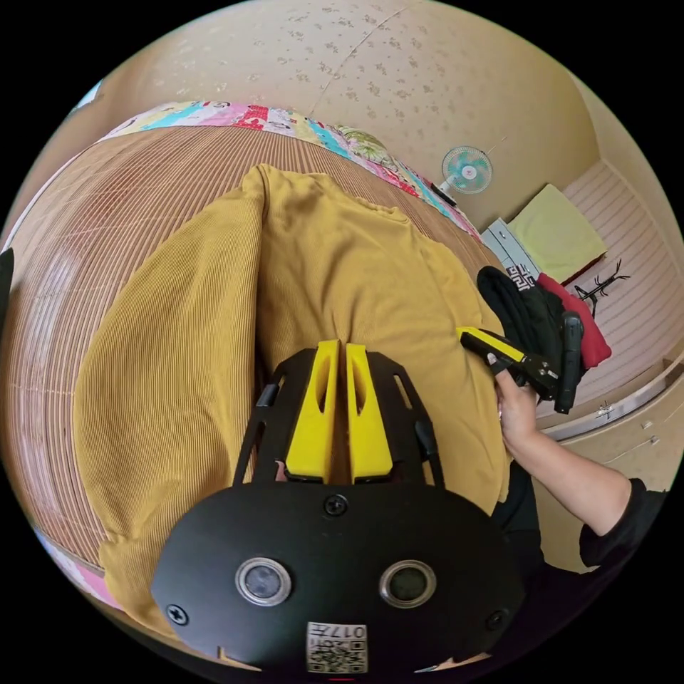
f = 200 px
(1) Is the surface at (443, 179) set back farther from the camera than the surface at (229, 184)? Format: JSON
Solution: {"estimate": true}
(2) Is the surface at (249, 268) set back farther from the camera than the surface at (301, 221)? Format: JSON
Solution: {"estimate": false}
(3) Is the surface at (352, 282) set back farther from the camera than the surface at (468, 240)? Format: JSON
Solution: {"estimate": false}
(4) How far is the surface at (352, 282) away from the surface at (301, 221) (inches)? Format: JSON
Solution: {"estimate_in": 4.3}
